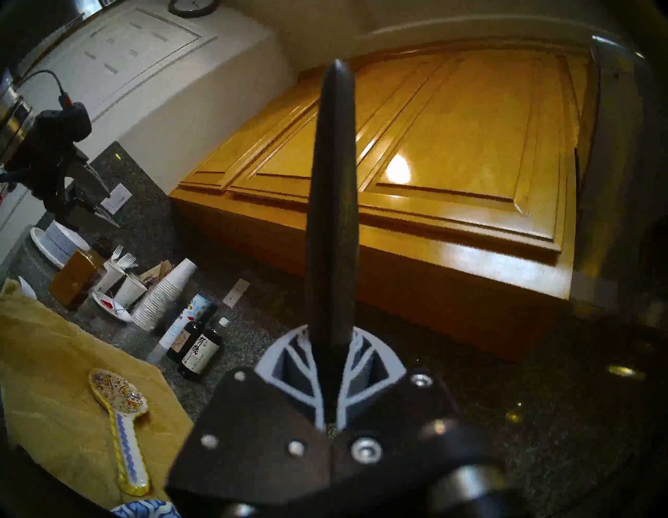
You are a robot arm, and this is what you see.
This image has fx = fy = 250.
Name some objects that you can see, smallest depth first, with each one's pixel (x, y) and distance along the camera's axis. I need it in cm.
1. wooden cabinet: [465, 170]; 44.3 cm
2. dark glass bottle: [191, 367]; 68.9 cm
3. small white plate: [105, 302]; 70.6 cm
4. dark glass bottle: [184, 341]; 76.4 cm
5. white cup: [114, 273]; 78.4 cm
6. white paper cup stack: [147, 315]; 81.5 cm
7. white cup: [132, 288]; 83.5 cm
8. white cup: [178, 277]; 88.2 cm
9. brown paper: [158, 272]; 104.1 cm

